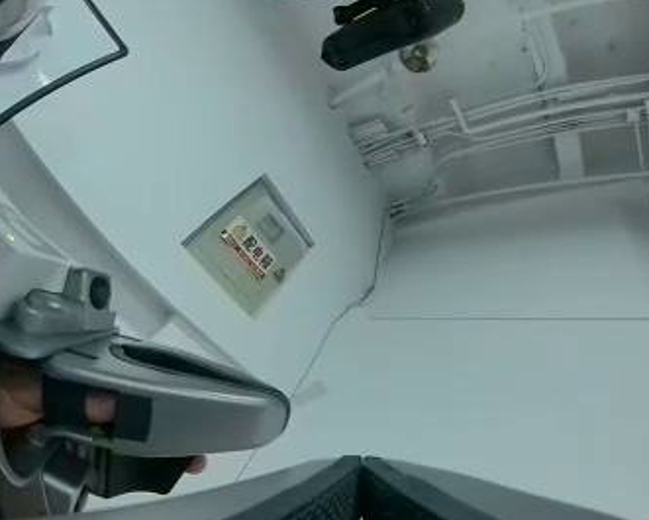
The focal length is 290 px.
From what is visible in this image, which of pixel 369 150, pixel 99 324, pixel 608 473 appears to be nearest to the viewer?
pixel 99 324

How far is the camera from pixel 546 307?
1.077 meters

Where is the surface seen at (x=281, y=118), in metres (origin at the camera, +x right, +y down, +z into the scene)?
(-0.251, -0.798, 1.639)

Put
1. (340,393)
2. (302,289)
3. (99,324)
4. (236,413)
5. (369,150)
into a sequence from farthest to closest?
(369,150)
(302,289)
(340,393)
(99,324)
(236,413)

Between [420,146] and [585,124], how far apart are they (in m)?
1.002

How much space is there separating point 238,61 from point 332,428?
192.6 centimetres

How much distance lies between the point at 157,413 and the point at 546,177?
226.8cm

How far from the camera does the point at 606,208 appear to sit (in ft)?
4.182

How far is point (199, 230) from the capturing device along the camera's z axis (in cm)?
126.1

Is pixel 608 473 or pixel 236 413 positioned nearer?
pixel 236 413

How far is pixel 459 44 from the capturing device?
4.985ft

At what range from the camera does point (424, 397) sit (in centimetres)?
109.2

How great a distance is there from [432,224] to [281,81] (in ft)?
4.465

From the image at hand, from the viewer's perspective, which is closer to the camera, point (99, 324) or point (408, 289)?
point (99, 324)

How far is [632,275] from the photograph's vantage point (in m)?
0.902

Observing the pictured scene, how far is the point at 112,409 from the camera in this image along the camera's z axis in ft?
0.298

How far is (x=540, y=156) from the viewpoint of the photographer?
1617 mm

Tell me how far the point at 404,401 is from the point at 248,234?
1.054 m

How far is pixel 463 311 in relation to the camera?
4.406 ft

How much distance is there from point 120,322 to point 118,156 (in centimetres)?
64.2

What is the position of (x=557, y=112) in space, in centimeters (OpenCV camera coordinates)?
(124.7, -86.9, 129.7)

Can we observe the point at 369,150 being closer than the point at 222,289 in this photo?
No

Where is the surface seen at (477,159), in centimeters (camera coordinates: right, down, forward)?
(101.6, -71.0, 184.3)
